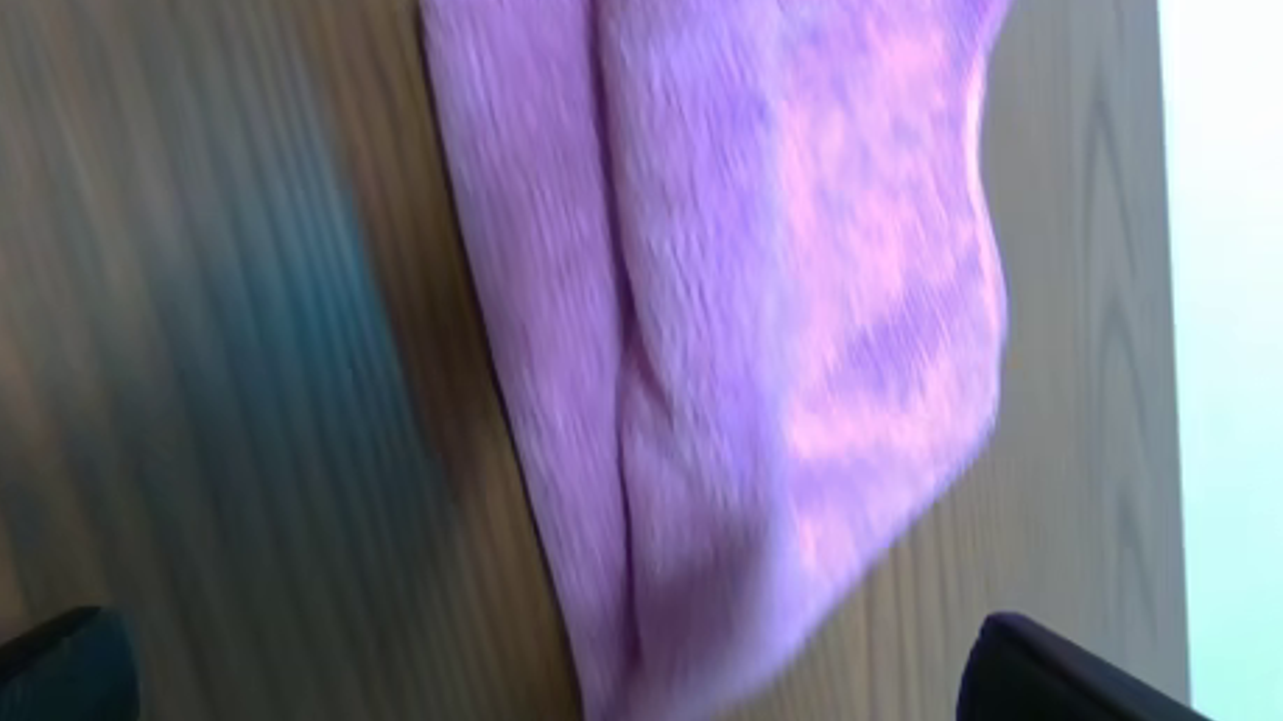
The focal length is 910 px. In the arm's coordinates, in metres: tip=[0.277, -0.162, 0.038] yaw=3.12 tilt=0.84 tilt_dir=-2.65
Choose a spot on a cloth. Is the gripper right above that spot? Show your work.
Cloth: pixel (708, 57)
Spot straight below the gripper: (281, 544)
Offset right in the picture: about 0.044 m
Offset up in the picture: about 0.071 m
Picture right, in the arm's axes = (cos(yaw), sin(yaw)) = (cos(3.12), sin(3.12)) = (-1.000, 0.022)
Picture up, in the arm's axes = (-sin(yaw), cos(yaw)) = (-0.022, -1.000)
Move = offset right * picture right + offset up * picture up = 0.044 * (-1.000, 0.022) + 0.071 * (-0.022, -1.000) = (-0.046, -0.070) m
Goal = tip + move = (0.277, -0.162) + (-0.046, -0.070) = (0.231, -0.232) m
Length of the move = sqrt((-0.046)^2 + (-0.070)^2) = 0.084 m
Lined up (within 0.02 m)? 0.084 >= 0.02, so no
